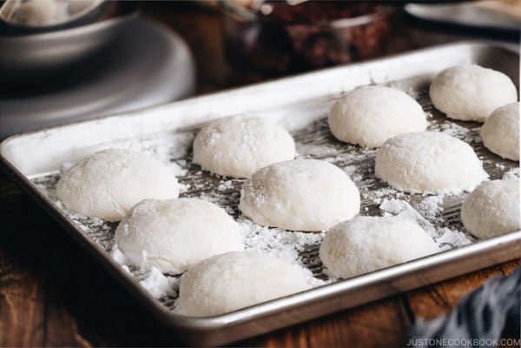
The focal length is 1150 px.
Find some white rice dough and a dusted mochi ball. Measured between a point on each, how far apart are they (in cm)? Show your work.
White rice dough: pixel (236, 283), depth ≈ 44.0 cm
Dusted mochi ball: pixel (176, 233), depth ≈ 47.6 cm
Gap across the image ≈ 3.1 cm
Depth gap = 47.6 − 44.0 = 3.6 cm
Total distance = √(gap across the image² + depth gap²) = √(3.1² + 3.6²) = 4.8 cm
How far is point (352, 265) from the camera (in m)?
0.47
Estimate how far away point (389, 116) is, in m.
0.57
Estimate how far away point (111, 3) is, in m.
0.60
